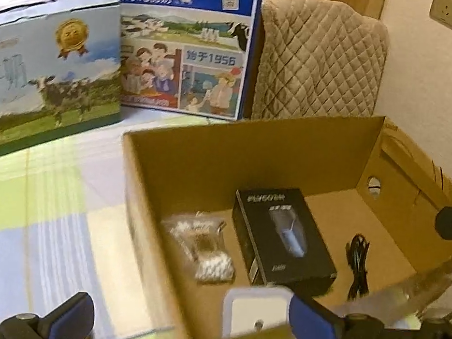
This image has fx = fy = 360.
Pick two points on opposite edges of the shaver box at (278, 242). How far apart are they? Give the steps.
Real span: about 8.7 cm
Edges: (242, 253), (319, 231)
Apparent span = sqrt((319 - 242)^2 + (253 - 231)^2) = 80 px
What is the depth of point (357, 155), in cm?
44.8
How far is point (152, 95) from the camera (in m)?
0.58
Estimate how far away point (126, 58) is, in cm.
53.9
